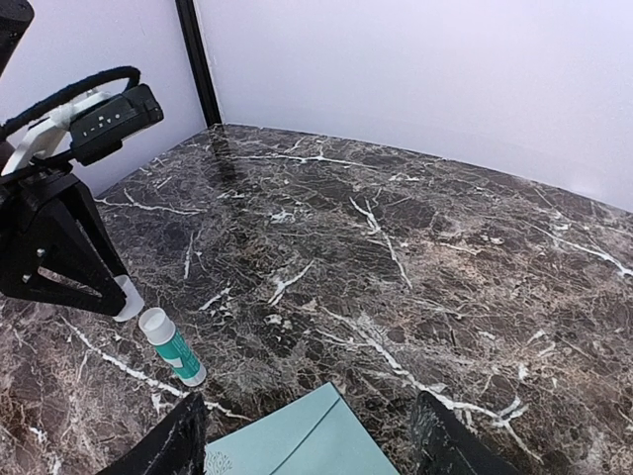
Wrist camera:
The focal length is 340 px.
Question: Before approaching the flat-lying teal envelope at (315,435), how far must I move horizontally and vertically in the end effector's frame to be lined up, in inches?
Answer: right: 0.2 in; down: 5.2 in

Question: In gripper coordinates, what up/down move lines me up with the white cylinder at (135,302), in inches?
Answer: down: 1.4 in

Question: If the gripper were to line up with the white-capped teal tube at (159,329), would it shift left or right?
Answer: left

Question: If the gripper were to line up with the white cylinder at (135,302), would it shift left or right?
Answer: left

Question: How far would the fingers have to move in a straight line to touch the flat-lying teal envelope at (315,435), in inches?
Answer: 5.9 in

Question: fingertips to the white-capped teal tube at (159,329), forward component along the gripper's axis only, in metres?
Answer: 0.102 m

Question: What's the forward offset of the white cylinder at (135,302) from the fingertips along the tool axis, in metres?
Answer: 0.098 m

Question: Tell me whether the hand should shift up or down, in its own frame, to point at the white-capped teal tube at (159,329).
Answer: down

